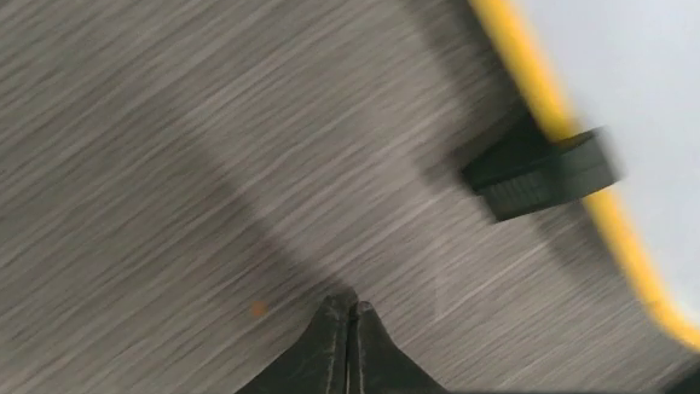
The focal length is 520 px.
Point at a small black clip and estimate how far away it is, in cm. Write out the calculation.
Position in the image: (542, 174)
Edges: (467, 185), (602, 141)
Apparent size = sqrt((602 - 467)**2 + (185 - 141)**2) = 142 px
Physical size ~ 3.6 cm
Depth = focal length * physical size / apparent size = 520 * 3.6 / 142 = 13.2 cm
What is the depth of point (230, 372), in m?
0.15
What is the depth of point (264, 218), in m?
0.14
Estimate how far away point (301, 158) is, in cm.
13.6
